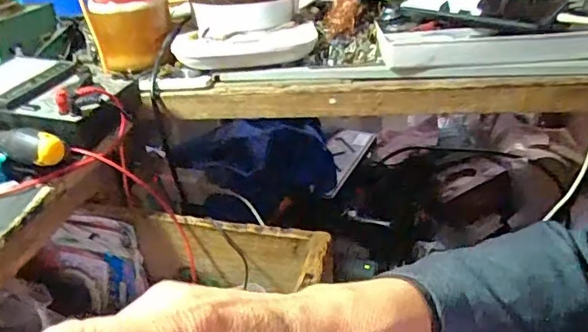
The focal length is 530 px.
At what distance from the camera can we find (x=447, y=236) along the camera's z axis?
2.740 feet

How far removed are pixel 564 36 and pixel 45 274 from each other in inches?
22.55

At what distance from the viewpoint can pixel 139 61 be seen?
619mm

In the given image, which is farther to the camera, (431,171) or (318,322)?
(431,171)

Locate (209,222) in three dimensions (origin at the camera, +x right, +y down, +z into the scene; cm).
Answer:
(-8.4, 5.6, 52.2)

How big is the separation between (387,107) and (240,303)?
364 millimetres

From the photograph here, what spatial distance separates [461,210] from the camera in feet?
2.71

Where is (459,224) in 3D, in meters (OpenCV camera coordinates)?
(0.253, 0.089, 0.831)

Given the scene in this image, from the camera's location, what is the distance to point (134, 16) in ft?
2.02

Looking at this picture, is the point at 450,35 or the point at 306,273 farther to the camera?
the point at 450,35

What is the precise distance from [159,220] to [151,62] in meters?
0.20

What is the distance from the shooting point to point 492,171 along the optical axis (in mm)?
826

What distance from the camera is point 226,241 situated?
52.7 cm

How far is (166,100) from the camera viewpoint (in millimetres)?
587

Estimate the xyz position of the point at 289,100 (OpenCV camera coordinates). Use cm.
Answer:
(-0.5, -7.0, 56.4)

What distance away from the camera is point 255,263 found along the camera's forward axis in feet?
1.75

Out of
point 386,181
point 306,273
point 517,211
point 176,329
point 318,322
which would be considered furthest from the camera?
point 386,181

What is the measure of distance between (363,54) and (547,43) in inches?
7.16

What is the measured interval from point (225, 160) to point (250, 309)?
0.64m

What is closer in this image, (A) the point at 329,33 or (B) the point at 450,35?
(B) the point at 450,35

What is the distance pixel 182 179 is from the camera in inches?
25.86

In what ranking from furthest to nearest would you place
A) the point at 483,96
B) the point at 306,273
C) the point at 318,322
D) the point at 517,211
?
the point at 517,211, the point at 483,96, the point at 306,273, the point at 318,322

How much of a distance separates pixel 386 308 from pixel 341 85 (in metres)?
0.33
